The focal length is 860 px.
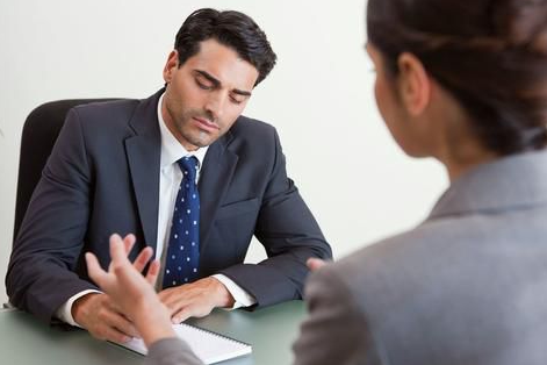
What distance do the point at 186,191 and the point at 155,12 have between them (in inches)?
52.0

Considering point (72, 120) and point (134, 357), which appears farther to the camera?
point (72, 120)

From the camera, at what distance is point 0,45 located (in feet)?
10.7

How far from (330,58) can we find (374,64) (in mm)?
2542

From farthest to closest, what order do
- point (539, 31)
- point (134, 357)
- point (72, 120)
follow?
point (72, 120), point (134, 357), point (539, 31)

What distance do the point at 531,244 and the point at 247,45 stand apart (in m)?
1.45

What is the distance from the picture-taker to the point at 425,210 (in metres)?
3.76

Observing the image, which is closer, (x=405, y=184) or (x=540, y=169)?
(x=540, y=169)

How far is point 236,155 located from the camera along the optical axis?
7.70 ft

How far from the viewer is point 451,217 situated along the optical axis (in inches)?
37.0

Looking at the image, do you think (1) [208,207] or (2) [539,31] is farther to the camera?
(1) [208,207]

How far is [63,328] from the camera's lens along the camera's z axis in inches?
69.9

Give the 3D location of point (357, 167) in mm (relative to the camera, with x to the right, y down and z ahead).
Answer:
(353, -61, 3640)

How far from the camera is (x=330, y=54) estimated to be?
3.53 m

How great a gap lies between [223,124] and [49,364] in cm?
86

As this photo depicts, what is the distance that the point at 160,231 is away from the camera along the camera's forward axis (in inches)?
89.4

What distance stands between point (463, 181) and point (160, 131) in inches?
55.7

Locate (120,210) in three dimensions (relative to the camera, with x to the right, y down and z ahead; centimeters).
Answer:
(-39, 7, 220)

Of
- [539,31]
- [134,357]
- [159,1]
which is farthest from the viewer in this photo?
[159,1]

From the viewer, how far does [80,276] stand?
2.26m

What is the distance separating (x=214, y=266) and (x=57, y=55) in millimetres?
1401

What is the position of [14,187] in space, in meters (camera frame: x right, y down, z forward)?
(-1.02, 0.02, 3.38)

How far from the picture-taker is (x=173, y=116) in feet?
7.36
